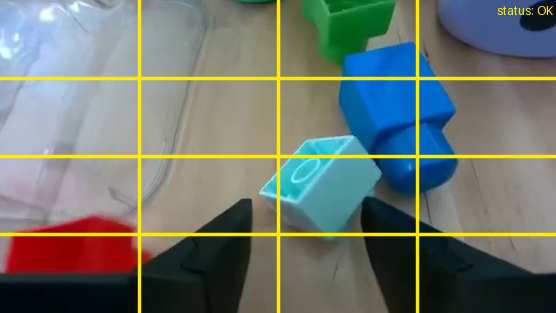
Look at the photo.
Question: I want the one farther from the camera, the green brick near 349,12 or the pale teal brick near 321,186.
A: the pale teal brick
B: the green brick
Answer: B

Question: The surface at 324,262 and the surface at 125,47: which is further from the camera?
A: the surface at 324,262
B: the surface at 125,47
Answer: B

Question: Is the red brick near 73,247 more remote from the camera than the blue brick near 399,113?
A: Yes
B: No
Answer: B

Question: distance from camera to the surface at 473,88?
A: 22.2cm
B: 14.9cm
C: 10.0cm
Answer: B

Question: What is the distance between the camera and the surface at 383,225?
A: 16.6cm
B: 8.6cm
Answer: B

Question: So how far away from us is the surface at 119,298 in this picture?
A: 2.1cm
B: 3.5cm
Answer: B

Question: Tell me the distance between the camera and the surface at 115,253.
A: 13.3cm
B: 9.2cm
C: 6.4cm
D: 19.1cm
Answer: B

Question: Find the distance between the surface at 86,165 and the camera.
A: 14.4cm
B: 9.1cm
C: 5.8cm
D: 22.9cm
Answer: A

